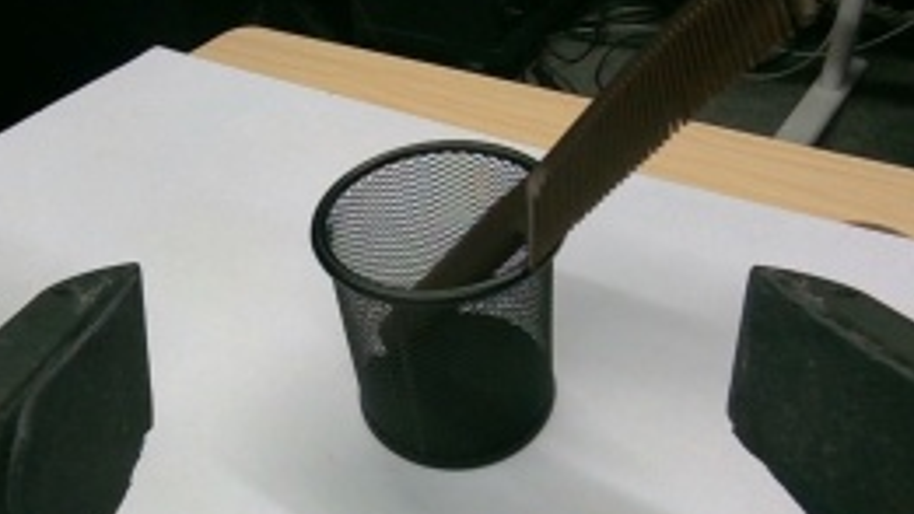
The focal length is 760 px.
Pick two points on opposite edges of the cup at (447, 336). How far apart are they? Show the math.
Real size ≈ 12.7 cm
Opposite edges: (413, 149), (472, 465)
Size in pixels = √((472 - 413)² + (465 - 149)²) = 321 px
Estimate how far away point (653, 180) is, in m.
0.42
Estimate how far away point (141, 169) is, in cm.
50.1
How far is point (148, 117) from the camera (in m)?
0.55
